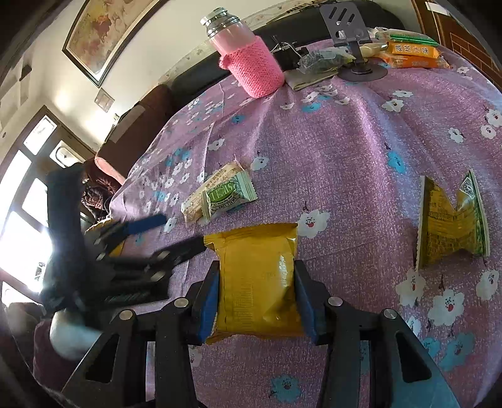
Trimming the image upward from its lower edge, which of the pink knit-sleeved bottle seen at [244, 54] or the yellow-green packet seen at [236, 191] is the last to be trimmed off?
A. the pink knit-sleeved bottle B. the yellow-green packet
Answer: A
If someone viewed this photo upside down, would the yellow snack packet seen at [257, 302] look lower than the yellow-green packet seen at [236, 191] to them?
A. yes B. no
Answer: B
